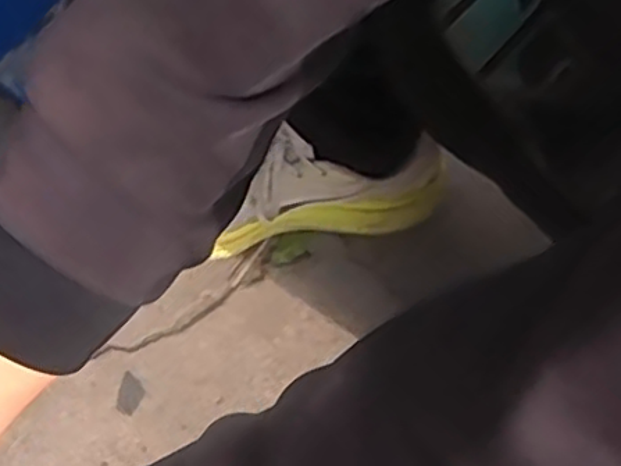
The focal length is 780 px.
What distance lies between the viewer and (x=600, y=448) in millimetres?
197

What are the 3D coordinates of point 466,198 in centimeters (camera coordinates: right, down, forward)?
(12.1, -2.4, 70.5)

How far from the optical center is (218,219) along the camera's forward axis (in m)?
0.348

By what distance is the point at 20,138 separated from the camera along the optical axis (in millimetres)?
332

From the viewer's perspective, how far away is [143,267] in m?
0.344

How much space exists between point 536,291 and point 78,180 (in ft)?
0.596

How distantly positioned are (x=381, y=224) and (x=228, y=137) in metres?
0.372

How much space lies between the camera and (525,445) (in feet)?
0.657

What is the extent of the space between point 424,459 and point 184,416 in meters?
0.404

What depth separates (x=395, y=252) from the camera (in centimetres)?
68.8

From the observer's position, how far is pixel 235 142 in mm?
323

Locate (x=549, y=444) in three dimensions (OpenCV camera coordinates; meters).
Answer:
(0.055, 0.052, 0.199)

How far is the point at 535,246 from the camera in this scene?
0.691m

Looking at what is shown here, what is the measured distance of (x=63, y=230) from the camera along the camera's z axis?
32.3 centimetres

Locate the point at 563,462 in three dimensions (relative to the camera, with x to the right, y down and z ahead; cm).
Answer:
(5.8, 5.6, 19.7)
